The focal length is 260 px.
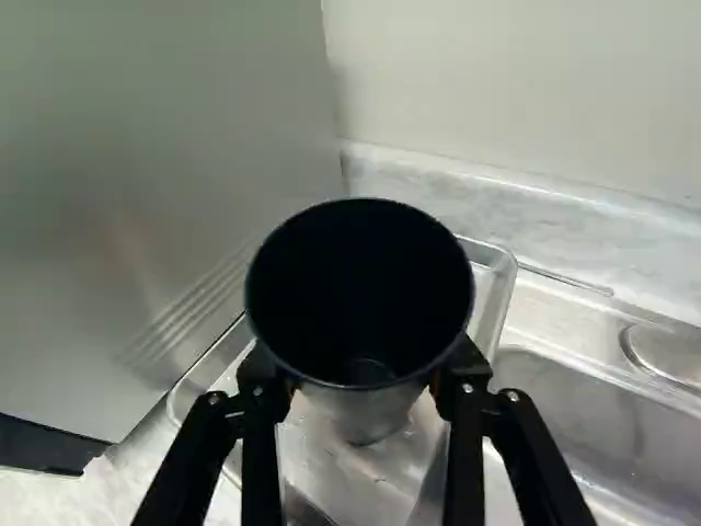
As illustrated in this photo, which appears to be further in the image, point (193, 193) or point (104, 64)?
point (193, 193)

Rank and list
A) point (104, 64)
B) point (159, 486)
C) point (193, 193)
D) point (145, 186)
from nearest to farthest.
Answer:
1. point (159, 486)
2. point (104, 64)
3. point (145, 186)
4. point (193, 193)

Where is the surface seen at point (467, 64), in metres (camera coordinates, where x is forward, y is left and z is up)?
(0.258, -0.107, 0.210)

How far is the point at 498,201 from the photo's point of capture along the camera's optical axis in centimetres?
30.8

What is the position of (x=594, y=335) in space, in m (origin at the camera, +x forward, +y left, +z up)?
(0.267, -0.241, -0.063)

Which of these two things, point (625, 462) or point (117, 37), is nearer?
point (117, 37)

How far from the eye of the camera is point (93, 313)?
0.159m

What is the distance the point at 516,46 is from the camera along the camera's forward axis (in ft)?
0.758

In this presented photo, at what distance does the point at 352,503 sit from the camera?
0.632 ft

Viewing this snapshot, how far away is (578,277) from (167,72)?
0.426m

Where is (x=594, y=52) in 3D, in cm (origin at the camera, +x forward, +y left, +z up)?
(20.9, -19.5, 18.6)

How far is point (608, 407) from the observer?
0.782 ft

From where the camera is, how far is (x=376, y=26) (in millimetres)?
273

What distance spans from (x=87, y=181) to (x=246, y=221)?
0.112 meters

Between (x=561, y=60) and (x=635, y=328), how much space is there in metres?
0.271

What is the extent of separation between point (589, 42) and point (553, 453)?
305 mm

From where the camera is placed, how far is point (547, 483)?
0.084 metres

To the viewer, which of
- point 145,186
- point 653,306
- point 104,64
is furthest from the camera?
point 653,306

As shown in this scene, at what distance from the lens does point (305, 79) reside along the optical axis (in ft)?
0.782

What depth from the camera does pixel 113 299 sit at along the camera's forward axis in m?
0.166

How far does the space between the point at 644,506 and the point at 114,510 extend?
0.414m

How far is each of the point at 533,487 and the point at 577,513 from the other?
0.014m

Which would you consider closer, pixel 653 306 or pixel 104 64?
pixel 104 64
